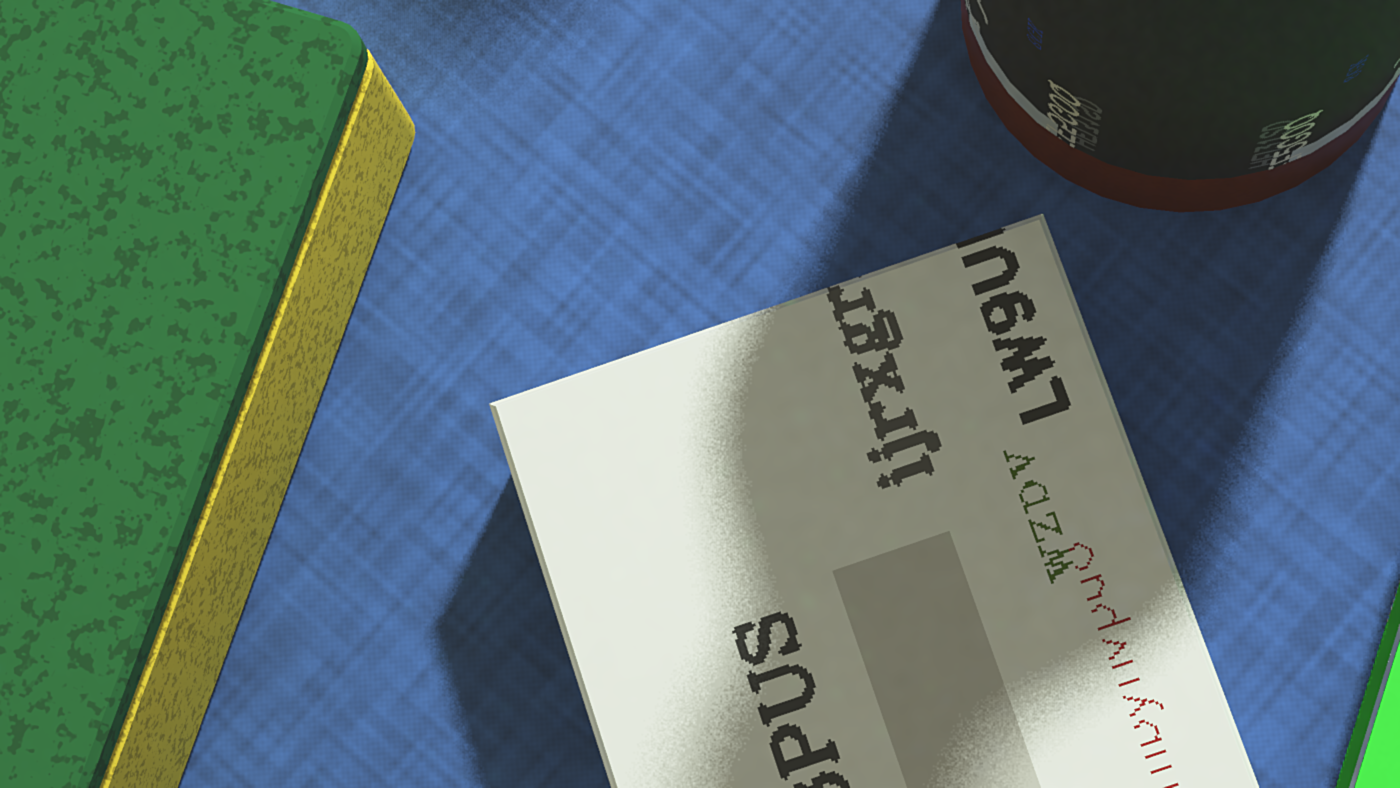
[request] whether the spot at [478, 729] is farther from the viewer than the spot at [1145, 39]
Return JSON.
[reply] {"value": true}
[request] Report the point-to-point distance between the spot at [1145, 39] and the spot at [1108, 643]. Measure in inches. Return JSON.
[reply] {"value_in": 2.8}
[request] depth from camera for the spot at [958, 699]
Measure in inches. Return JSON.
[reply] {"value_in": 12.5}
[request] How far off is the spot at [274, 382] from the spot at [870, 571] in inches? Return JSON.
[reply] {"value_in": 3.1}
